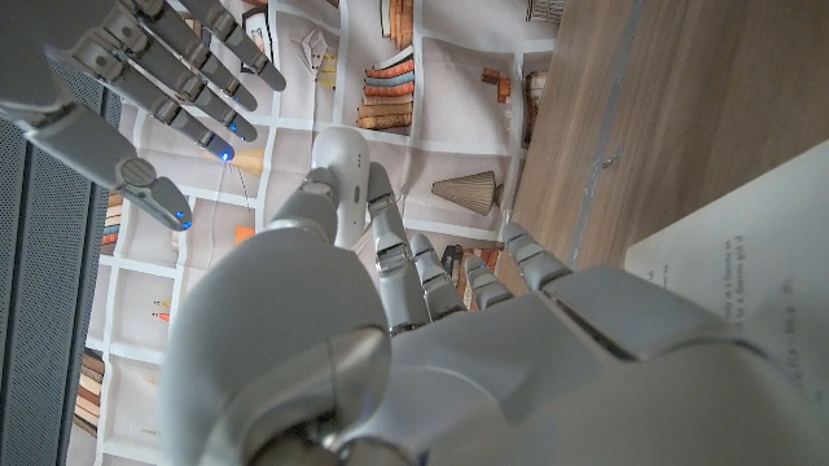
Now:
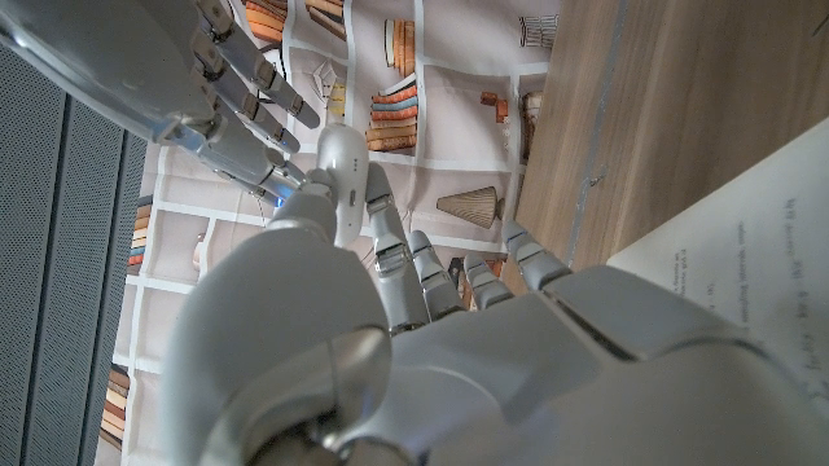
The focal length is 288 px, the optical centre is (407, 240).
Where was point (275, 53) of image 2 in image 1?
[260, 18]
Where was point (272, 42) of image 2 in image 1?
[257, 5]
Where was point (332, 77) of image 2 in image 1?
[322, 46]
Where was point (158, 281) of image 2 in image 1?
[135, 262]
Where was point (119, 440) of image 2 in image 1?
[94, 427]
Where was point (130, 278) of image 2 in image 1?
[104, 259]
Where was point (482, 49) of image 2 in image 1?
[485, 23]
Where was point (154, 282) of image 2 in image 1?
[130, 263]
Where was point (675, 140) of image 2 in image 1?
[713, 111]
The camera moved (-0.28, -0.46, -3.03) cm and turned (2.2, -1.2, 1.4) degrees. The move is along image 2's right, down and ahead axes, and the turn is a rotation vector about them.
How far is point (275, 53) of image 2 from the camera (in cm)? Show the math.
Same point in image 1: (260, 18)
Lens distortion: small, but non-square pixels can throw off triangulation
Depth by eye ~ 61.8 cm
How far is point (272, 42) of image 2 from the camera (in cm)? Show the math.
Same point in image 1: (257, 5)
Lens distortion: small, but non-square pixels can throw off triangulation
Depth by eye ~ 61.5 cm
